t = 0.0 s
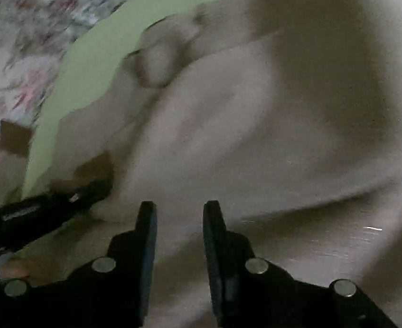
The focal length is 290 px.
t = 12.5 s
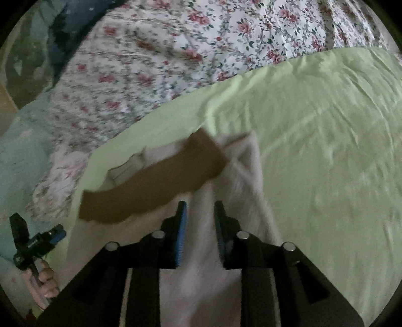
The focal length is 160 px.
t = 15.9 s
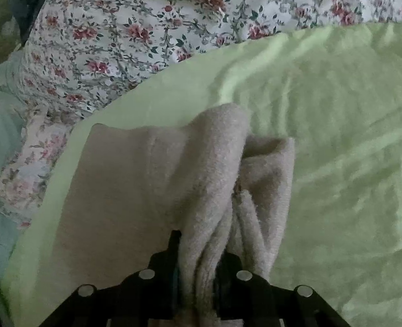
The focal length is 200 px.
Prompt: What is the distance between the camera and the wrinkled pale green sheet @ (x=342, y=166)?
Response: approximately 4.8 inches

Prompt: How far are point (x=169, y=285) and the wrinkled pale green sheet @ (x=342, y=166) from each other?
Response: approximately 5.4 inches

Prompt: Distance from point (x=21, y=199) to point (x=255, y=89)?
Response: approximately 29.3 inches

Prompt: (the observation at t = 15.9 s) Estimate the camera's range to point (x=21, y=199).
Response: approximately 18.8 inches

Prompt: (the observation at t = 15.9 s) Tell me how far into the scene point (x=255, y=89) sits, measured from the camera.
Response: approximately 8.5 inches

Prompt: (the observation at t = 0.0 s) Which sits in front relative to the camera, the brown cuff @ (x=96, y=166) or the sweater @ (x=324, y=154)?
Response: the sweater

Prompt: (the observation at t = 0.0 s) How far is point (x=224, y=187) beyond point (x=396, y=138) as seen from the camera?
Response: approximately 2.4 inches

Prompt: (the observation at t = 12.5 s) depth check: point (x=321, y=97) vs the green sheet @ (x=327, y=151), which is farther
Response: point (x=321, y=97)

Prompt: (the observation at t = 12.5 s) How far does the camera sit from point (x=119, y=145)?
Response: approximately 17.0 inches

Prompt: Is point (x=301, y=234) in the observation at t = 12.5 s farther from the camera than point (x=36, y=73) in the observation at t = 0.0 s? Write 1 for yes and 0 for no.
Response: 0

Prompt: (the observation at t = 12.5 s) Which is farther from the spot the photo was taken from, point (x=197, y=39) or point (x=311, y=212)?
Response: point (x=197, y=39)

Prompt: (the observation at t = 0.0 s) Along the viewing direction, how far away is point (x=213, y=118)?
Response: approximately 8.5 inches

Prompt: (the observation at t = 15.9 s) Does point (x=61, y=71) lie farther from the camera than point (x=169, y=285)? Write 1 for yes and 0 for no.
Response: 1

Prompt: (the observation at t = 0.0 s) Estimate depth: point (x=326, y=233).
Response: approximately 5.6 inches

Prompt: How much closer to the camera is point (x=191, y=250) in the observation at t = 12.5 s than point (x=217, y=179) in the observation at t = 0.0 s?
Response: 1.6 inches

